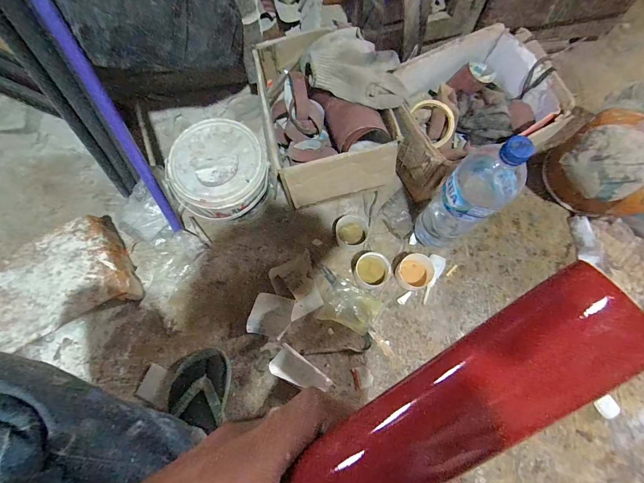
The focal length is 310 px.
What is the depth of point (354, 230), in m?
0.625
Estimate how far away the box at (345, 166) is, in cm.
59.1
